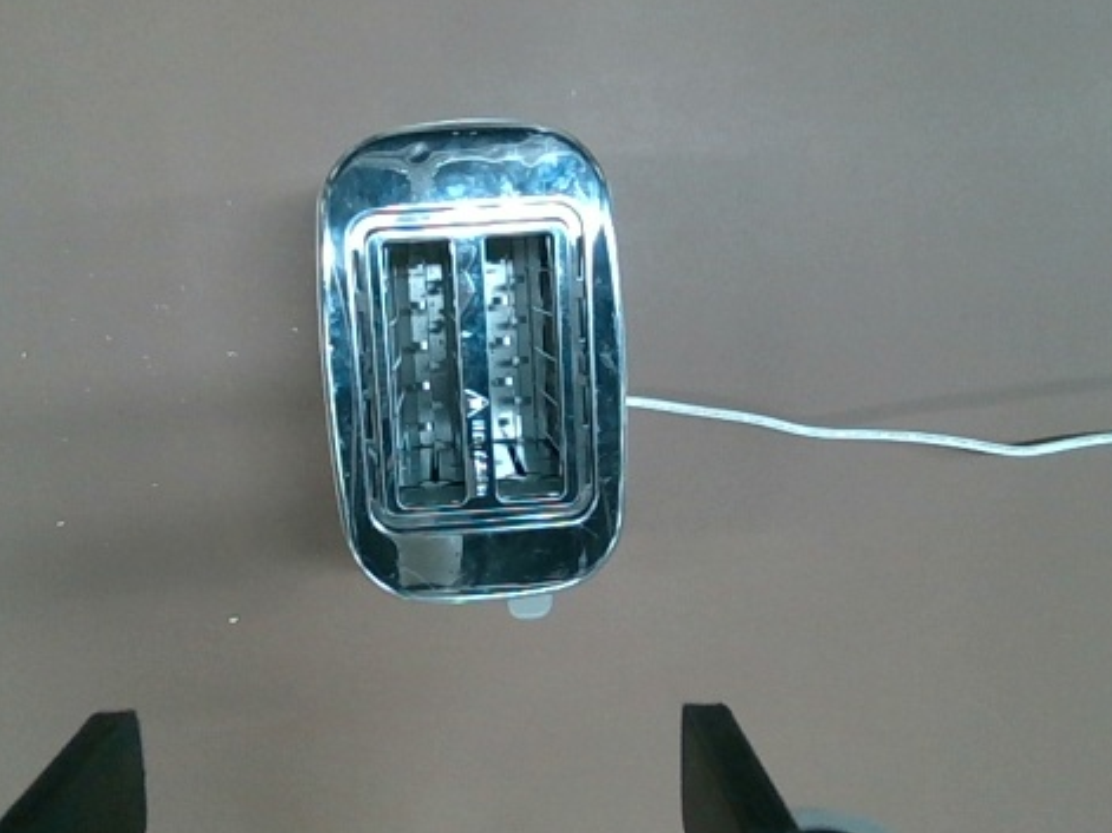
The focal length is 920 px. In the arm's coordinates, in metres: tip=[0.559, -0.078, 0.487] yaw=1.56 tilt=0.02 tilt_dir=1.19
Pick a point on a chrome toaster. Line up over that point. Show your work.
Chrome toaster: at (468, 390)
Going straight down, the gripper lands at: (436, 409)
Gap right in the image ≈ 0.018 m
Gap up in the image ≈ 0.021 m
Image right, in the arm's axes = (cos(yaw), sin(yaw)) = (cos(1.56), sin(1.56)) = (0.011, 1.000)
Image up, in the arm's axes = (-sin(yaw), cos(yaw)) = (-1.000, 0.011)
Move = gap right * image right + gap up * image up = 0.018 * (0.011, 1.000) + 0.021 * (-1.000, 0.011) = (-0.021, 0.018) m
New position = tip + move = (0.559, -0.078) + (-0.021, 0.018) = (0.538, -0.060) m
Distance to move = sqrt((-0.021)^2 + 0.018^2) = 0.028 m
Lined up before moving (within 0.02 m)? 0.028 >= 0.02, so no
